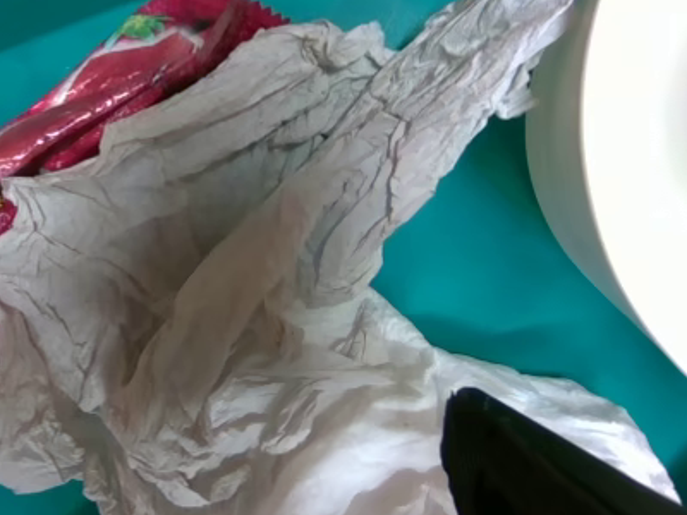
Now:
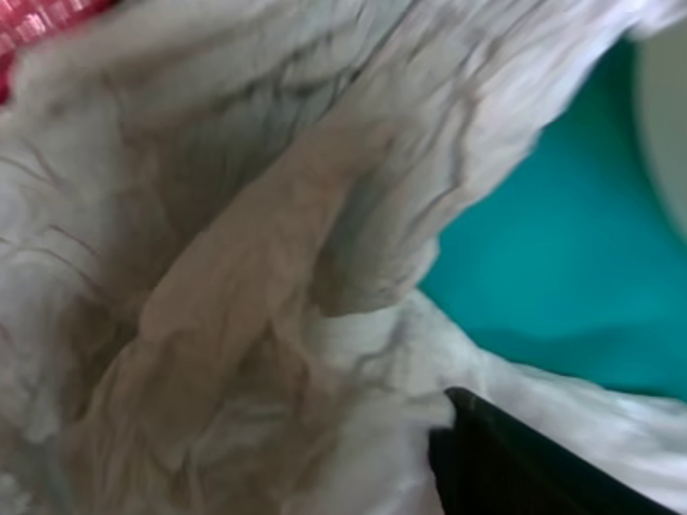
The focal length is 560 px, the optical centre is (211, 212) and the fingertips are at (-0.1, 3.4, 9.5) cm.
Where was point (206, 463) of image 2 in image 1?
[217, 419]
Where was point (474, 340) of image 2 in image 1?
[420, 330]
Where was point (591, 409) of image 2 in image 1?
[510, 385]
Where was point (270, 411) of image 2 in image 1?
[266, 377]
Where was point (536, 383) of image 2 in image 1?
[471, 366]
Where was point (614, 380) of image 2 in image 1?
[528, 366]
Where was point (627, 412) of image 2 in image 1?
[535, 389]
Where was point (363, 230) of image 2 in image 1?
[328, 244]
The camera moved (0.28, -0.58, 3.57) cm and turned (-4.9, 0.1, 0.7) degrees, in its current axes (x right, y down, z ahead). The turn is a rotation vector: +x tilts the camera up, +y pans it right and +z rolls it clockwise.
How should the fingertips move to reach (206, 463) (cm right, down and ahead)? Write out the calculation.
Same point in image 1: (217, 419)
Lens distortion: small
Without the rotation = (217, 419) rotated by (4.9, -0.1, -0.7) degrees = (218, 366)
Parallax in y = 366 - 463 = -97 px
Pixels from centre = 366 - 212 = 154 px
Depth = (focal length * move down - pixels from centre * move ahead) / parallax = (560 * (-0.58) - 154 * 3.57) / (-97) = (-324.8 - 549.78) / (-97) = -874.58 / (-97) = 9.0 cm
Right of the camera = (x - centre x) * depth / focal length = (206 - 211) * 9.0 / 560 = -0.1 cm
Down from the camera = (y - centre y) * depth / focal length = (463 - 212) * 9.0 / 560 = 4.0 cm
Offset = (right, down, depth) - fingertips = (-0.1, 4.0, 9.0) - (-0.1, 3.4, 9.5) = (0.0, 0.6, -0.5) cm
Would the fingertips close on that exact spot? yes
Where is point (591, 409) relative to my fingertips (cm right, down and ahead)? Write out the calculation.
Same point in image 1: (510, 385)
Lens distortion: small
Without the rotation = (510, 385) rotated by (4.9, -0.1, -0.7) degrees = (504, 330)
Parallax in x = 504 - 591 = -87 px
Pixels from centre = 504 - 211 = 293 px
Depth = (focal length * move right - pixels from centre * move ahead) / parallax = (560 * 0.28 - 293 * 3.57) / (-87) = (156.8 - 1046.01) / (-87) = -889.21 / (-87) = 10.2 cm
Right of the camera = (x - centre x) * depth / focal length = (591 - 211) * 10.2 / 560 = 6.9 cm
Down from the camera = (y - centre y) * depth / focal length = (409 - 212) * 10.2 / 560 = 3.6 cm
Offset = (right, down, depth) - fingertips = (6.9, 3.6, 10.2) - (-0.1, 3.4, 9.5) = (7.0, 0.2, 0.7) cm
Would the fingertips close on that exact spot? no
